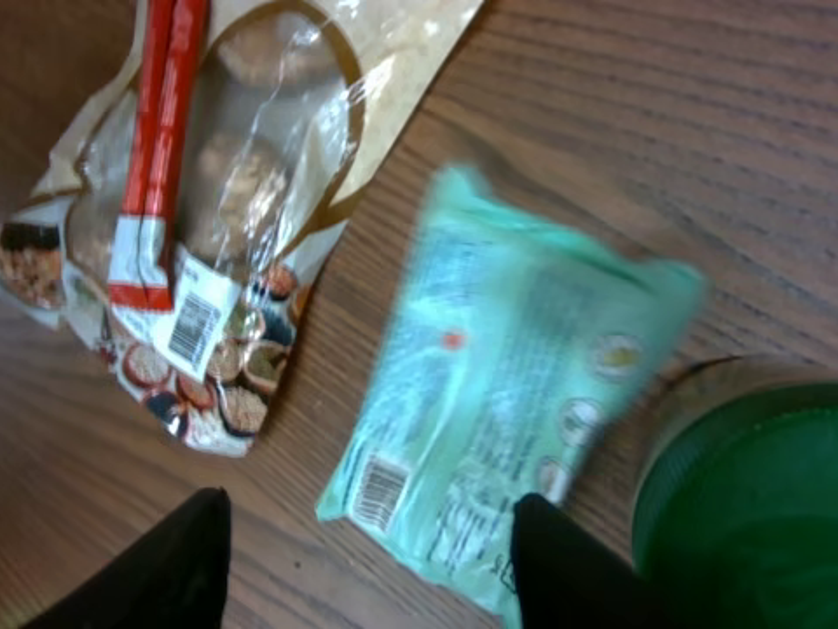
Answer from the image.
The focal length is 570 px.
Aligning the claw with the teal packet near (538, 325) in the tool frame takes 46 millimeters to the right and 1 millimeter up.
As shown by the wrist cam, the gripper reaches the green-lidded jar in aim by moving up.
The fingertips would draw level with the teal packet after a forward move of 72 millimeters.
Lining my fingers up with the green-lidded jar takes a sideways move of 60 millimeters to the right.
